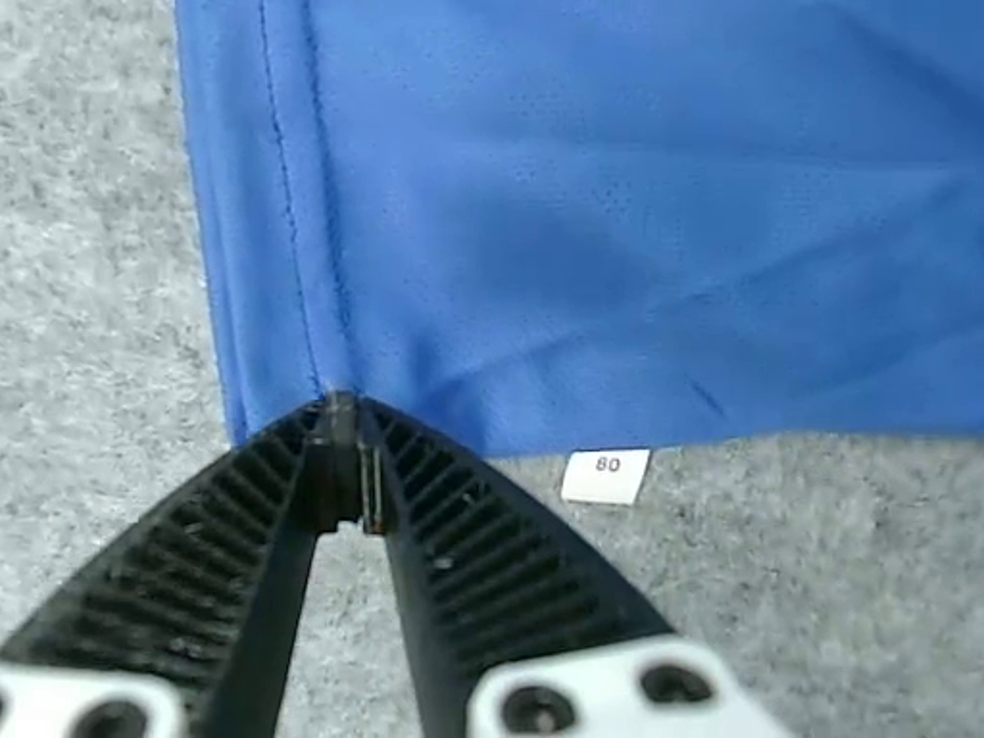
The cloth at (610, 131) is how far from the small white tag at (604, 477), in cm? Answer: 6.4
